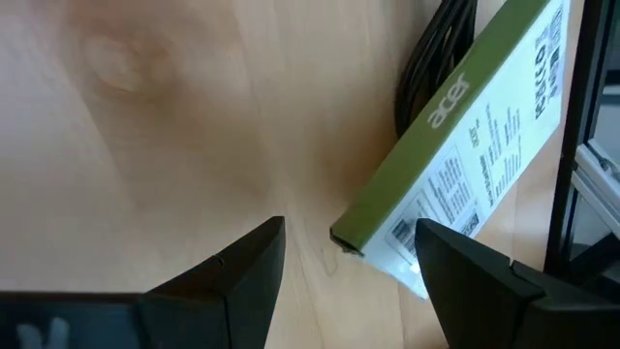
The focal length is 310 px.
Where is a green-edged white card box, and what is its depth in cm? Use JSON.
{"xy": [465, 145], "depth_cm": 10.2}
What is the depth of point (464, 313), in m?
0.07
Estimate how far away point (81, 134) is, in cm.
8.2
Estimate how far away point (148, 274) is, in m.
0.10
